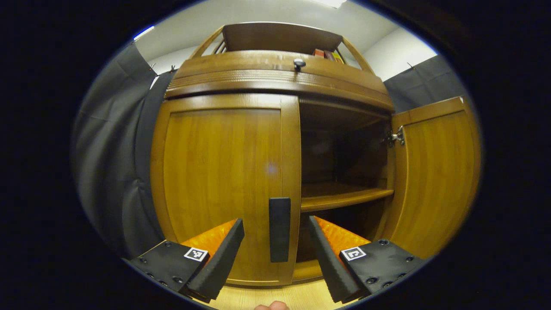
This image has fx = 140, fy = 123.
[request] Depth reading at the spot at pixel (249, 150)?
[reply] I'd say 21.5cm.
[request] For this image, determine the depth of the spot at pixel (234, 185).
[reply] The depth is 21.0cm.
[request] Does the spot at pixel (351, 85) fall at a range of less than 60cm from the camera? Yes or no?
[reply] Yes
